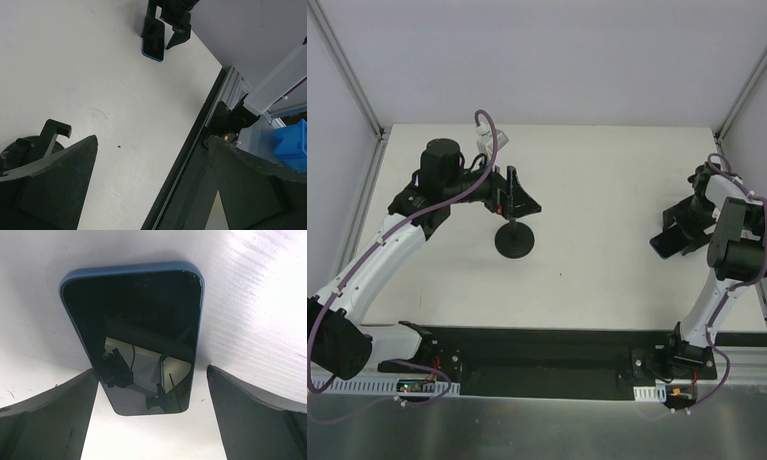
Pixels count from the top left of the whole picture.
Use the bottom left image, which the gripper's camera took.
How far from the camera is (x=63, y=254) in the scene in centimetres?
8.7

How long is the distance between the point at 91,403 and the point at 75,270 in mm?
84

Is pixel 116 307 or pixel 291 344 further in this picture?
pixel 291 344

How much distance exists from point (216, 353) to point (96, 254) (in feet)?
0.321

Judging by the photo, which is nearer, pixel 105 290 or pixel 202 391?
pixel 105 290

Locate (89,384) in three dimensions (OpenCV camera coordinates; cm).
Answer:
(-4.3, 2.6, 12.7)

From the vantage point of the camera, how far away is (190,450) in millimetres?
285

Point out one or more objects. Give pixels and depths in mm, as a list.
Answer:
- phone (136, 325): 110 mm

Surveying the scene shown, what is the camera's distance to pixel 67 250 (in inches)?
3.38

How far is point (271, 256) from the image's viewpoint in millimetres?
90

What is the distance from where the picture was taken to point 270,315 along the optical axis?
114mm

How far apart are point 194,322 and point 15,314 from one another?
0.102 m

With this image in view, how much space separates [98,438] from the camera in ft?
0.793

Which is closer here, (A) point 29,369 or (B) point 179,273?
(B) point 179,273

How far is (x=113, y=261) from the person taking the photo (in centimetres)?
9.0

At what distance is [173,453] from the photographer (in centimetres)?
29.4

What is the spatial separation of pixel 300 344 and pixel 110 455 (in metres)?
0.287

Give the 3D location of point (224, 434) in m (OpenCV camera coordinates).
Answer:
(0.042, 0.053, 0.113)
